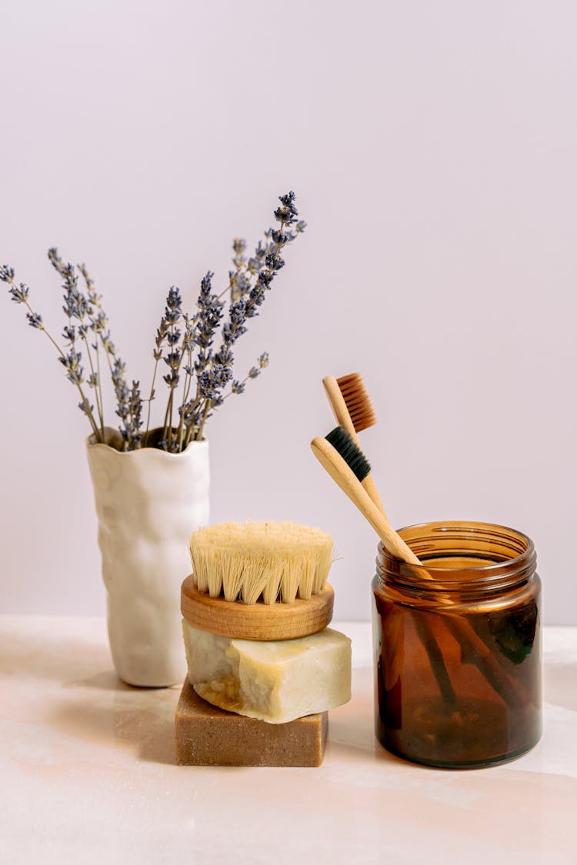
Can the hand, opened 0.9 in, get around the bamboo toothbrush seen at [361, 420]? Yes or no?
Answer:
yes
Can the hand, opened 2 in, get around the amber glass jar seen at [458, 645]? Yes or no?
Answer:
no
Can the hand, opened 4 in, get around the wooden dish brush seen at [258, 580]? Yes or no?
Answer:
yes
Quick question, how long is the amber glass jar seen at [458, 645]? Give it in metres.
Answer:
0.104 m or so.
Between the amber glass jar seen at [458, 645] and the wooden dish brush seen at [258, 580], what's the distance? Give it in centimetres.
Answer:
My estimate is 8.9 cm.
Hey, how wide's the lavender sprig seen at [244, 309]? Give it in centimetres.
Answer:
Probably around 1.3 cm.
